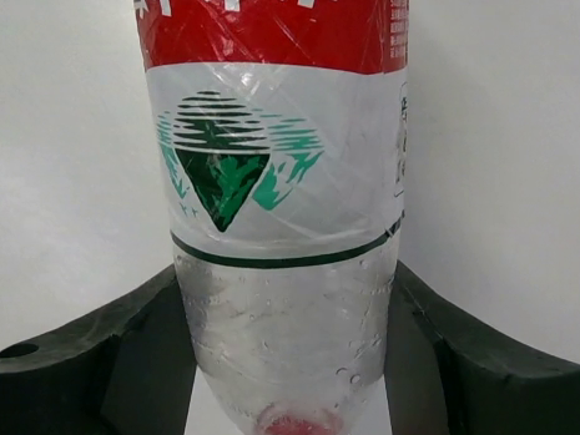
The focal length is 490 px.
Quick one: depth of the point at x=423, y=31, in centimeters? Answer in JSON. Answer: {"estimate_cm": 23.3}
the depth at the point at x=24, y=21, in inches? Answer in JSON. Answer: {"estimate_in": 9.7}
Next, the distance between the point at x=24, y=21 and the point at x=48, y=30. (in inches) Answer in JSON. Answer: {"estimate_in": 0.5}
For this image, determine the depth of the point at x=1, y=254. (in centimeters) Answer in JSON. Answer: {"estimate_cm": 25.4}
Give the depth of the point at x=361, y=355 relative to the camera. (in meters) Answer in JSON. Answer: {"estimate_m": 0.116}
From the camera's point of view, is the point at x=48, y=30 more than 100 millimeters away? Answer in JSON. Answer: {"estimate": true}
